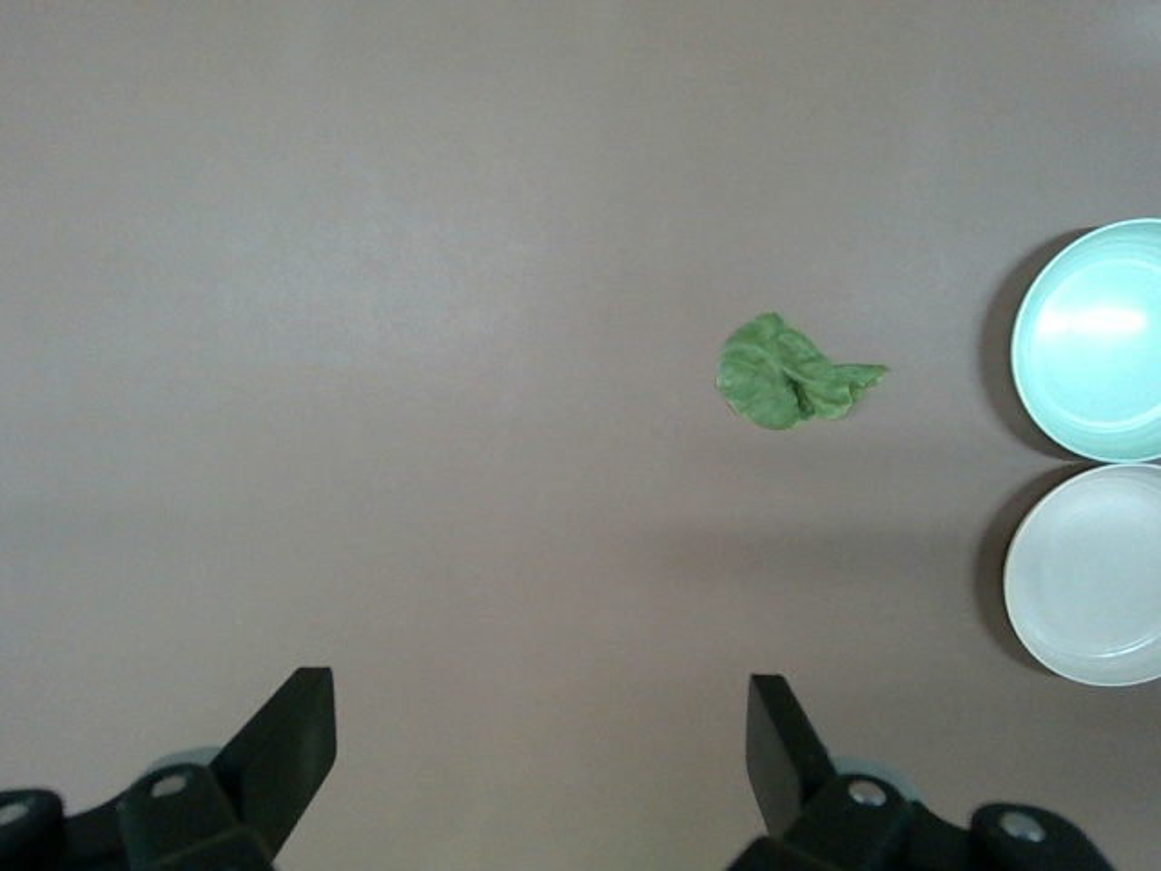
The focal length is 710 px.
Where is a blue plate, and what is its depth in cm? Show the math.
Pixel: (1085, 336)
Opposite edges: (1086, 236), (1086, 456)
Span in the image = 456 - 236 = 220 px
True span ≈ 18.2 cm
Depth = focal length * true span / span in the image = 710 * 18.2 / 220 = 58.7 cm
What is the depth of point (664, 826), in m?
0.660
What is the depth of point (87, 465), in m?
0.624
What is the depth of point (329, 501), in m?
0.625
